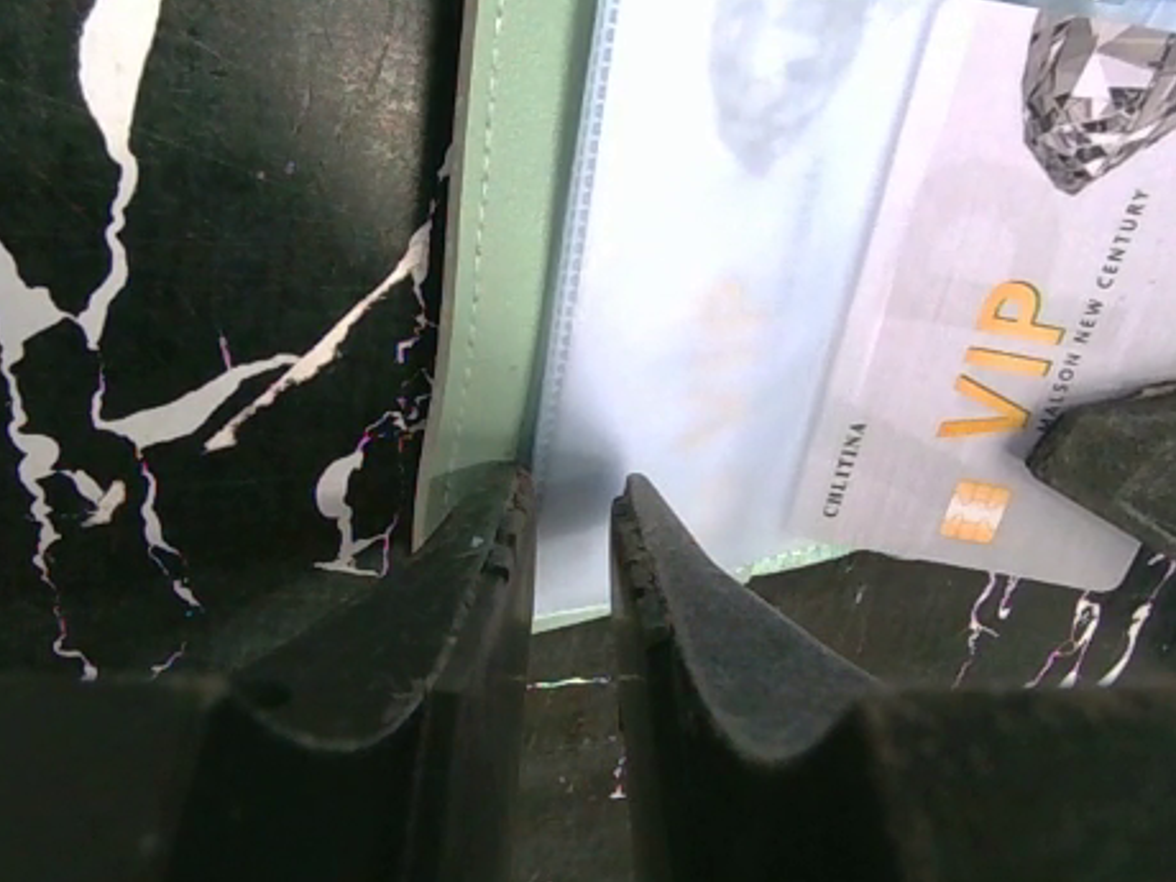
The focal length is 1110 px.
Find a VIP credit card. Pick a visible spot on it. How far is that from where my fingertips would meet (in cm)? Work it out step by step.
Where the fingertips would meet: pixel (565, 487), depth ≈ 14.9 cm
VIP credit card: pixel (1118, 147), depth ≈ 14.1 cm
Forward = object depth - fingertip depth = 14.1 - 14.9 = -0.8 cm
Right of the fingertips ≈ 7.1 cm
Down from the fingertips ≈ -4.5 cm
Straight-line distance = √(forward² + right² + down²) = √((-0.8)² + 7.1² + (-4.5)²) = 8.4 cm
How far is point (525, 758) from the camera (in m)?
0.182
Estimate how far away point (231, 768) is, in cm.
4.1
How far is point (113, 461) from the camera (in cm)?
12.5
